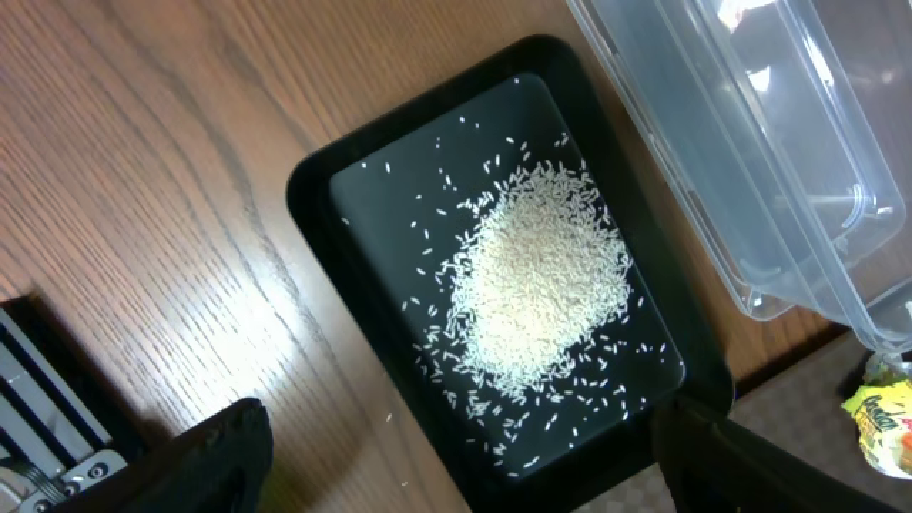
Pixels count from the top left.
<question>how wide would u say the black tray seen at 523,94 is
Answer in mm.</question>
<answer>198 millimetres wide.</answer>
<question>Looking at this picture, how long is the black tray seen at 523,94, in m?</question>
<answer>Estimated 0.290 metres.</answer>
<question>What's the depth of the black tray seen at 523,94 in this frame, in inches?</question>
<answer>It's 11.8 inches away.</answer>
